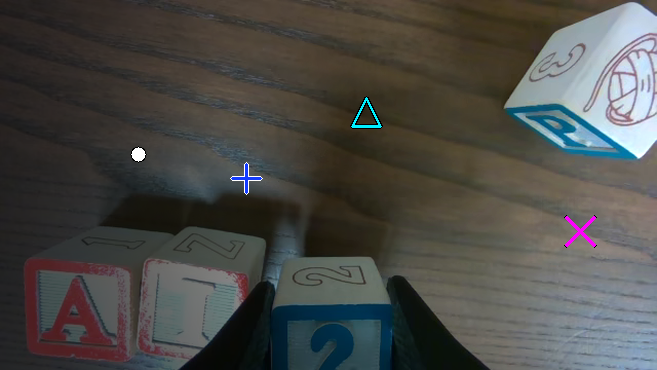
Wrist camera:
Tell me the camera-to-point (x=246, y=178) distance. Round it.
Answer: 12cm
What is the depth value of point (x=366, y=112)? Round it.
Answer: 12cm
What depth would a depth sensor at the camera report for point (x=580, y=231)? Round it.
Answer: 12cm
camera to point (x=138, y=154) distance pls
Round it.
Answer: 12cm
